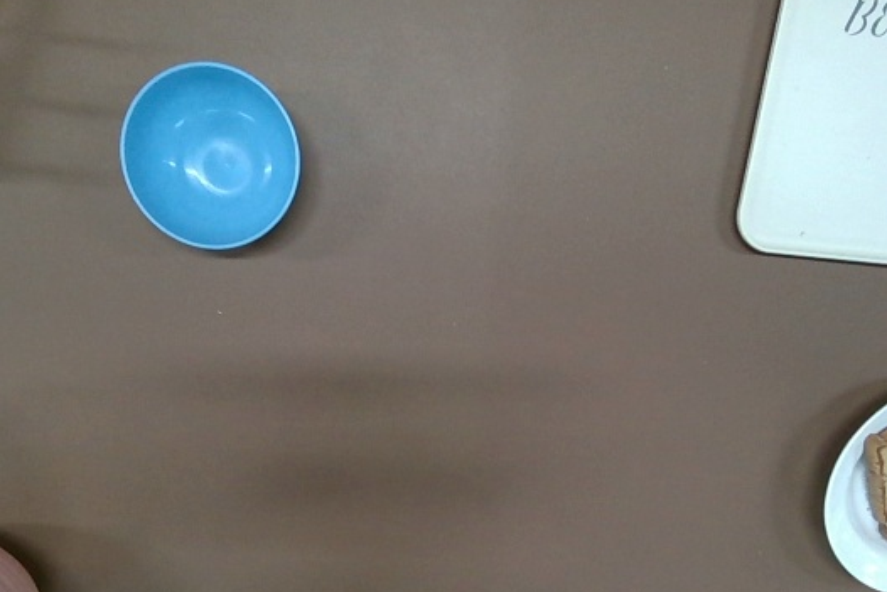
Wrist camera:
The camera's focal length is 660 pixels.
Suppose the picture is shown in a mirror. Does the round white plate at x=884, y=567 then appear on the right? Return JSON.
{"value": "no"}
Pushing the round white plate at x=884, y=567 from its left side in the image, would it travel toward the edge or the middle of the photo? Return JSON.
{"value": "the edge"}
